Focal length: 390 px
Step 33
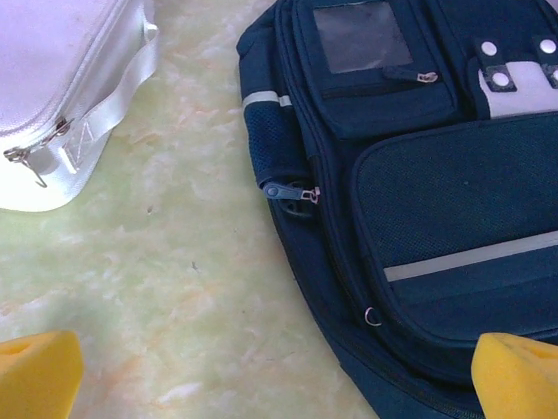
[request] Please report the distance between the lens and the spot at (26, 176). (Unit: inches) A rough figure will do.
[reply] 10in
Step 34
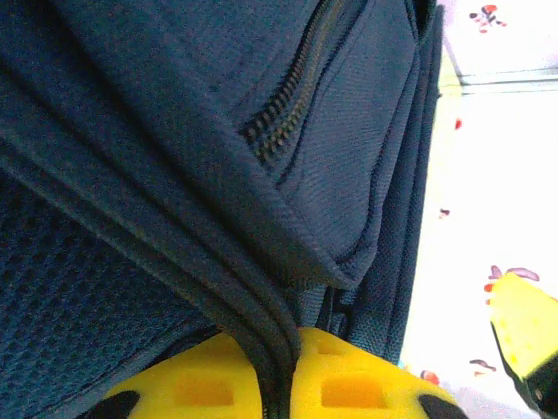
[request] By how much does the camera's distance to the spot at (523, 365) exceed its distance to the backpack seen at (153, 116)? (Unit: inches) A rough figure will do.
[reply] 8in
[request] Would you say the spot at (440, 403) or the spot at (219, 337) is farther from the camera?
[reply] The spot at (219, 337)
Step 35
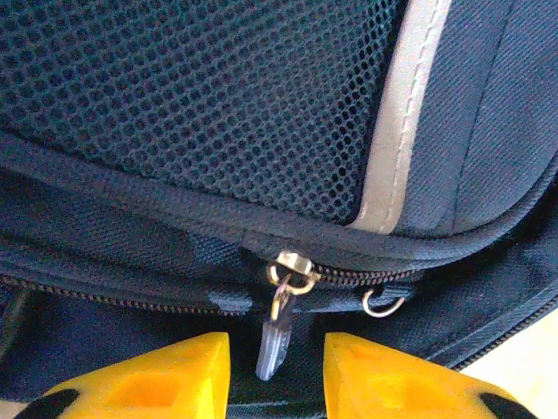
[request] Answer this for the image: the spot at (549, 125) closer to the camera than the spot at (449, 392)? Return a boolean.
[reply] False
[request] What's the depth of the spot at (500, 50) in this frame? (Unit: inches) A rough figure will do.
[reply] 4in
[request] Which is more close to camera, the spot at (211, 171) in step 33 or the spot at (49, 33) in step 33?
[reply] The spot at (49, 33) in step 33
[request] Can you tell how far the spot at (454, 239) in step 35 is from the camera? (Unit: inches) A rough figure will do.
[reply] 3in
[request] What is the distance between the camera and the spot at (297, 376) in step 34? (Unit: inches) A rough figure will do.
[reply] 3in
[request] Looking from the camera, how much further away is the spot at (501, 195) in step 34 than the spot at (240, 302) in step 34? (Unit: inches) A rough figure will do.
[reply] 24in
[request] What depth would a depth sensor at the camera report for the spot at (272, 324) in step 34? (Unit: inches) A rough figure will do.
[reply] 3in
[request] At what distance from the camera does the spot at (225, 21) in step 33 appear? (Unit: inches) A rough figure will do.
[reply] 17in
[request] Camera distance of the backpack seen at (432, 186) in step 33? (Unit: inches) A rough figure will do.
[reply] 11in
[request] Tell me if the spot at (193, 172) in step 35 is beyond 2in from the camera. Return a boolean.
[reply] True
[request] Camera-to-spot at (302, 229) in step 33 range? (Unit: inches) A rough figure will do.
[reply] 12in
